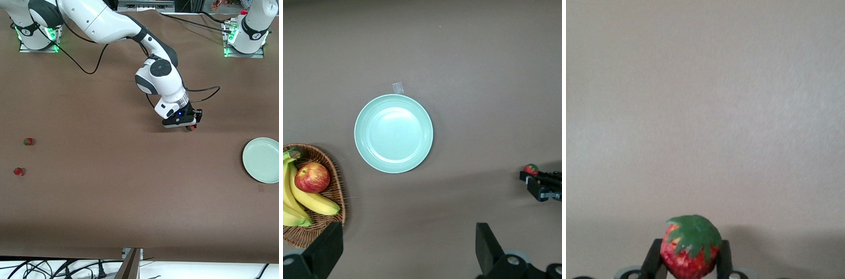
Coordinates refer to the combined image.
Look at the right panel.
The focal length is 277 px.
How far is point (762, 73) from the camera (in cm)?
18.8
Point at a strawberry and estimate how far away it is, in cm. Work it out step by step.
Position in the image: (690, 249)
Endpoints: (662, 241), (717, 255)
Span in pixels = sqrt((717 - 662)^2 + (255 - 241)^2) = 57 px
Real span: about 2.9 cm
Distance = focal length * real span / span in pixels = 277 * 2.9 / 57 = 14.1 cm
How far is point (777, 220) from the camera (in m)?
0.178
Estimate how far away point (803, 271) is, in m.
0.169
